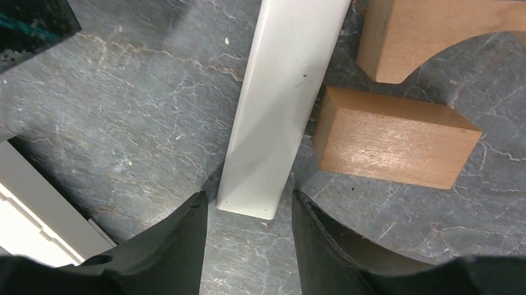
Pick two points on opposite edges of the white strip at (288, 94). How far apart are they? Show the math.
Real size ≈ 2.7 cm
Opposite edges: (243, 84), (313, 101)
Apparent size = √((313 - 243)² + (101 - 84)²) = 72 px
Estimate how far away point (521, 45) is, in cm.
11.4
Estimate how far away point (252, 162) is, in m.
0.138
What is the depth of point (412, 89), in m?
0.124
